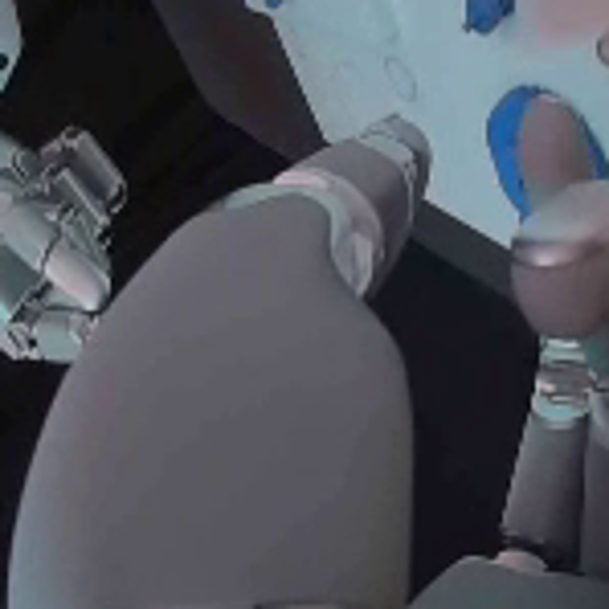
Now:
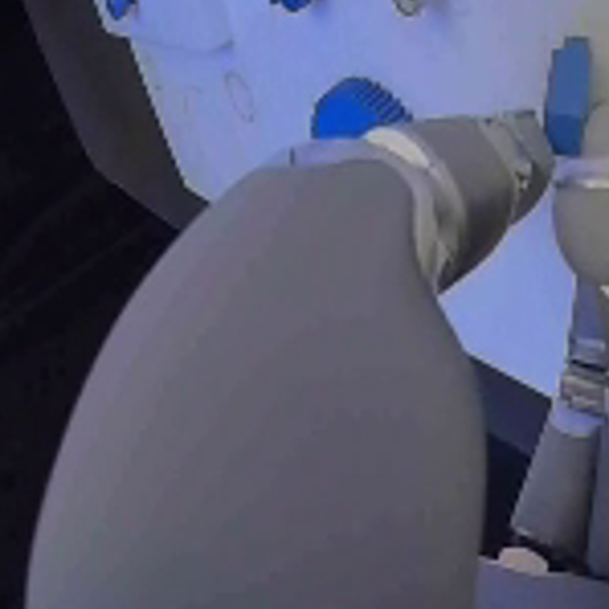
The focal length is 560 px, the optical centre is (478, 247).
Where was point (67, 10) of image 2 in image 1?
out of view
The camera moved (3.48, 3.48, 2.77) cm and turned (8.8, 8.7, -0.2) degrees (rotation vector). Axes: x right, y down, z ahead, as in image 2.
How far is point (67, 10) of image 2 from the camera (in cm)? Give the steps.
Match in image 1: out of view, so can't triangulate
Depth by eye ≈ 39.9 cm
